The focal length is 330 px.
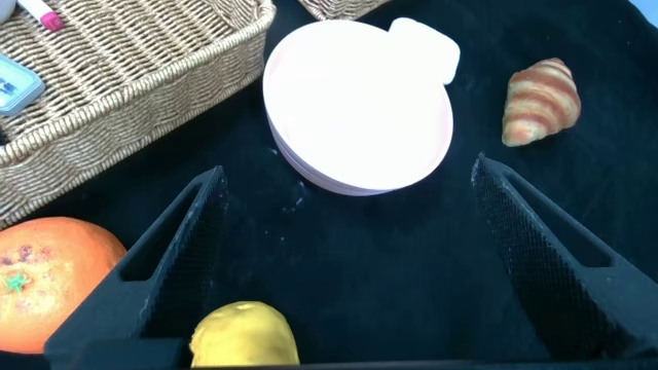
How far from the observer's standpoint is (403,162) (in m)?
0.26

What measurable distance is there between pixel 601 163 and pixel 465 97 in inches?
7.52

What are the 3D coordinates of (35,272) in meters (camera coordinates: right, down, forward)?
(-0.137, 0.043, 0.157)

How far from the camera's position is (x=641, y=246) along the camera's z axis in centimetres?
36.4

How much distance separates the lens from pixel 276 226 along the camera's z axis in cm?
26.6

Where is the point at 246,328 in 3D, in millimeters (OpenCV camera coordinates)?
(-43, 81, 186)

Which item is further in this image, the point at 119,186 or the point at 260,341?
the point at 119,186

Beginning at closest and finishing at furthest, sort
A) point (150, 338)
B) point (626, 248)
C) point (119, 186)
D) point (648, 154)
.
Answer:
point (150, 338), point (119, 186), point (626, 248), point (648, 154)

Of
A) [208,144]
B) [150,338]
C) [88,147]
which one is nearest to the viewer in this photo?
[150,338]

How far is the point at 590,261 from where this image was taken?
0.08 meters

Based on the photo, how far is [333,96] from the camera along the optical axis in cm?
29.2

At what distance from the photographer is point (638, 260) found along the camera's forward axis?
35.5 cm

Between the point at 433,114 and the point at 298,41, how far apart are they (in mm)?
121

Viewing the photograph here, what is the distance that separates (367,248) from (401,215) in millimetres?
47

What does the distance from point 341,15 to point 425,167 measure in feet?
0.73

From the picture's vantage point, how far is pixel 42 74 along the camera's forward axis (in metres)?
0.25

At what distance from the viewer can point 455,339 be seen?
26.8 centimetres

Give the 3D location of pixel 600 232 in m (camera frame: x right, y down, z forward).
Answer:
(0.301, 0.053, 0.355)

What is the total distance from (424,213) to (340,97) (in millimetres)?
130

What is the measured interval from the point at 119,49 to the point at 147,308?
0.29 meters

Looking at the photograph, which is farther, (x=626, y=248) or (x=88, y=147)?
(x=626, y=248)

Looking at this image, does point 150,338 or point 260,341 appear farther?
point 260,341

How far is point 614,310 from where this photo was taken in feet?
0.22
